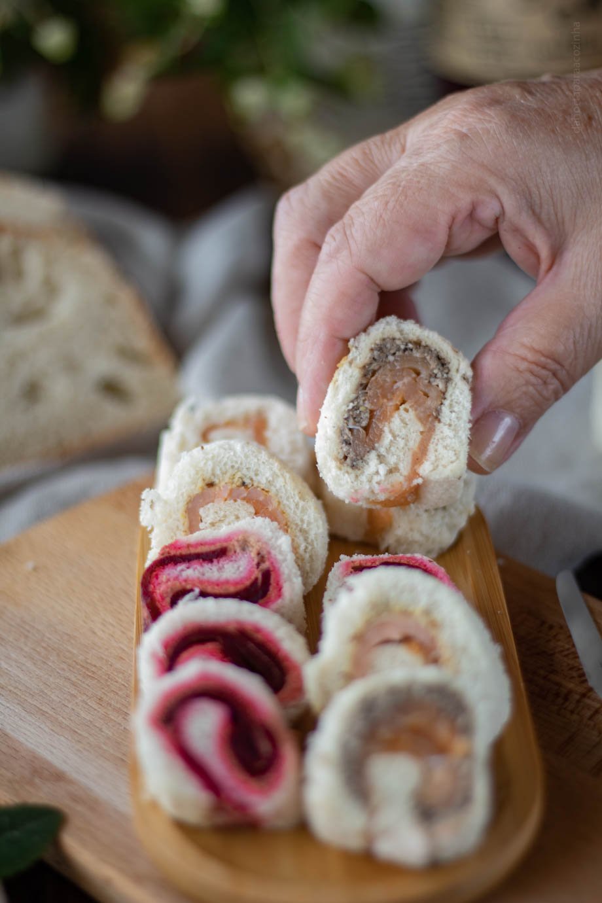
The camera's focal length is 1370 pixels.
Operator: The pink beetroot swirl roll at (216, 748) — how wide is it in reality? Use centimetres.
Robot: 4.2 cm
Operator: Depth to the pink beetroot swirl roll at (216, 748), please. Use centimetres.
Robot: 29.1 cm
